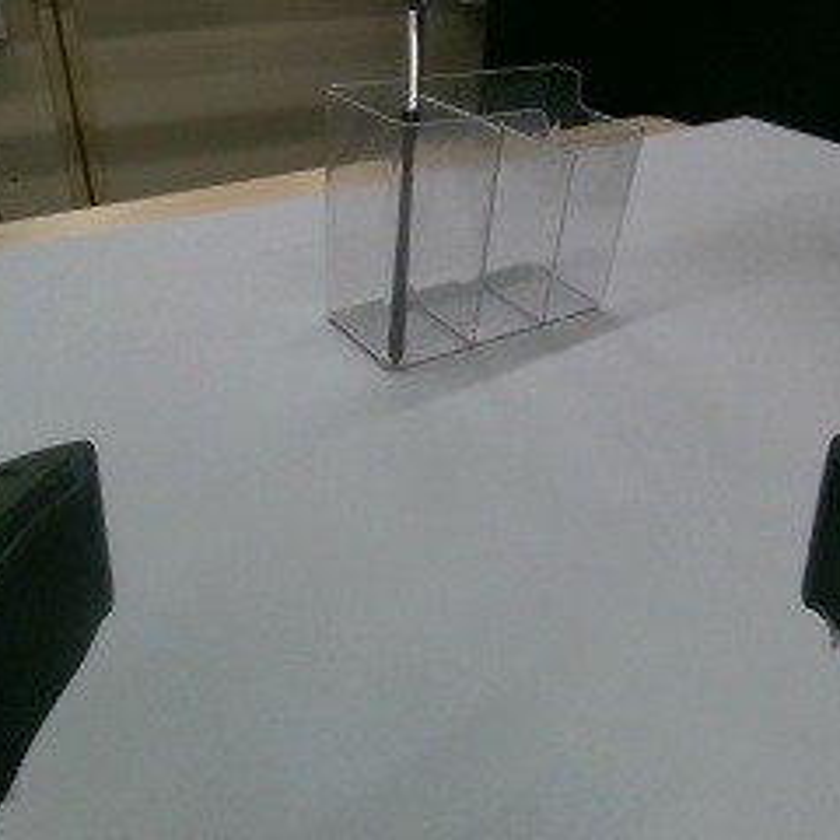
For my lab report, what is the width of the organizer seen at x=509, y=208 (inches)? It measures about 5.2 inches.
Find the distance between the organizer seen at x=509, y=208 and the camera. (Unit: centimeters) Roughly 29.9 centimeters from the viewpoint.
